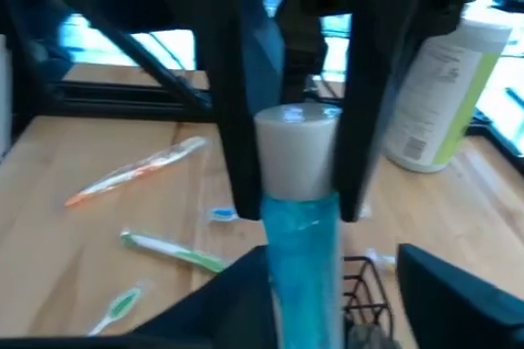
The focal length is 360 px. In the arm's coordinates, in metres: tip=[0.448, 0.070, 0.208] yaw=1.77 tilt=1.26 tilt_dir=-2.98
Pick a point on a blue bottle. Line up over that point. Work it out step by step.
Blue bottle: at (302, 274)
Spot straight below the gripper: (339, 256)
Gap right in the picture ≈ -0.012 m
Gap up in the picture ≈ -0.013 m
Picture right, in the arm's axes = (cos(yaw), sin(yaw)) = (cos(1.77), sin(1.77)) = (-0.198, 0.980)
Picture up, in the arm's axes = (-sin(yaw), cos(yaw)) = (-0.980, -0.198)
Move = gap right × picture right + gap up × picture up = -0.012 × (-0.198, 0.980) + (-0.013) × (-0.980, -0.198) = (0.015, -0.009) m
Target = tip + move = (0.448, 0.070) + (0.015, -0.009) = (0.463, 0.061) m
Length of the move = √(0.015² + (-0.009)²) = 0.017 m
Lined up to begin with (within 0.02 m)? 0.017 < 0.02, so yes
